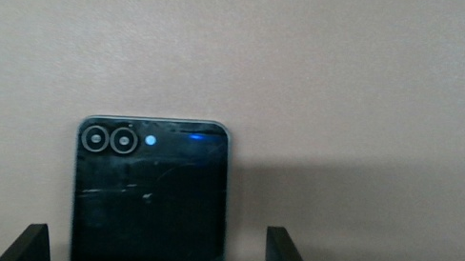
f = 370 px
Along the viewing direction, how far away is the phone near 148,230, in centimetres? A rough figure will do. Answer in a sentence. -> It's about 17 cm away.
